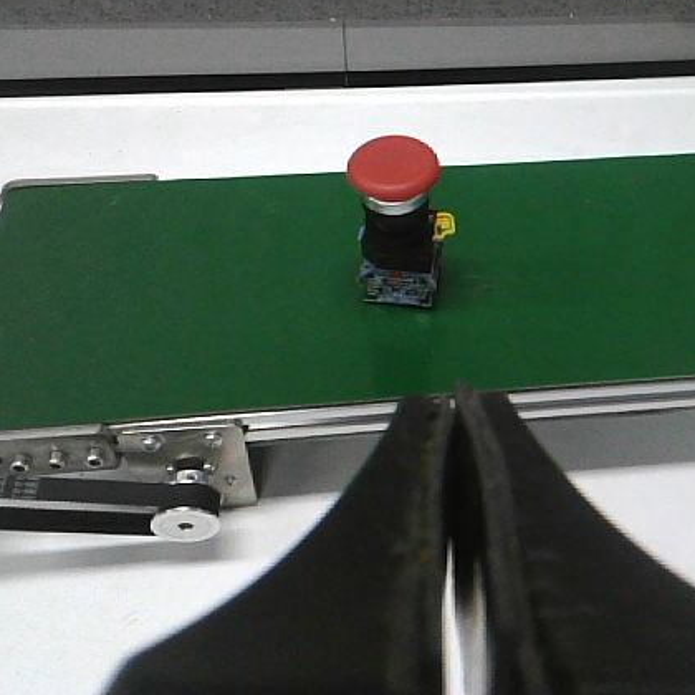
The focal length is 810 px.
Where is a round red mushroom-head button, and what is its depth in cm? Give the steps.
Location: (393, 166)
Edges: (348, 168), (440, 168)
Apparent size = 440 - 348 = 92 px
Physical size: about 3.7 cm
Depth = focal length * physical size / apparent size = 810 * 3.7 / 92 = 32.6 cm
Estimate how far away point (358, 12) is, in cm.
56.0
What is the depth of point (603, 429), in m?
0.41
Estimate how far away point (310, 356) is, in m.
0.35
